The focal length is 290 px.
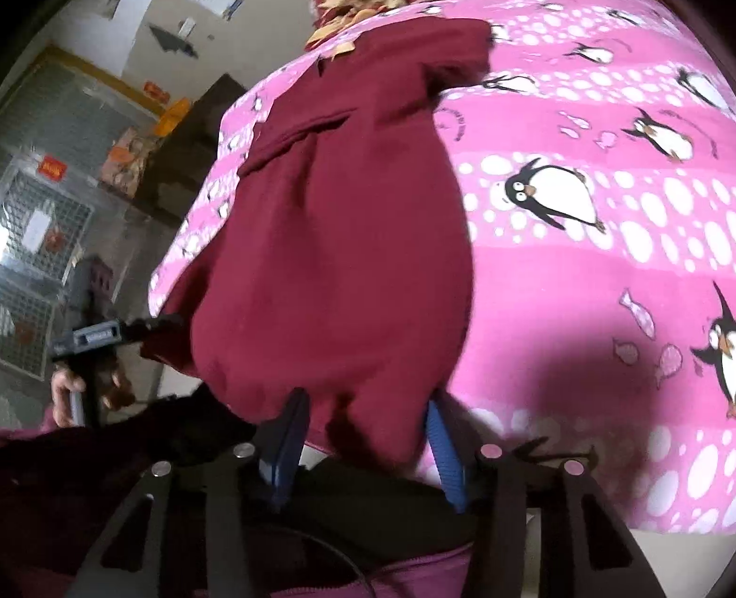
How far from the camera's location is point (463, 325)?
13.0cm

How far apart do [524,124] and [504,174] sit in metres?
0.052

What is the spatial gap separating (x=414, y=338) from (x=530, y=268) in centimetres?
6.5

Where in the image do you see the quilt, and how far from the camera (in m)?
(605,257), 0.097 m

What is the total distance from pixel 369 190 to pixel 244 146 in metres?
0.482

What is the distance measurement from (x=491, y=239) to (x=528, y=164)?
0.055 metres

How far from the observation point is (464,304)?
0.429 feet

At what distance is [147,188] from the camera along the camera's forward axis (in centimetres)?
140.1

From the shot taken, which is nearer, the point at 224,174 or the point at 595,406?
the point at 595,406

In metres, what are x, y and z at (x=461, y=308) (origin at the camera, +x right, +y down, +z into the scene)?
(0.044, 0.004, 0.131)

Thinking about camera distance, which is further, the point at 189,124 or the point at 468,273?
the point at 189,124

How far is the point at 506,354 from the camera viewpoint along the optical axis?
11.6cm

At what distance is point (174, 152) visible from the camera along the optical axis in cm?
129.6

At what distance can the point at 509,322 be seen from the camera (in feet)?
0.390

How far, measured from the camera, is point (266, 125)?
0.413 meters

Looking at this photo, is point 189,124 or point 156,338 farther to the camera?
point 189,124

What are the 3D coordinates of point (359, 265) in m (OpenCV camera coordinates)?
(-0.005, -0.021, 0.177)

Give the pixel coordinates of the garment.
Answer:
(332, 240)

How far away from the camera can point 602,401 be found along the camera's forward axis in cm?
8.4
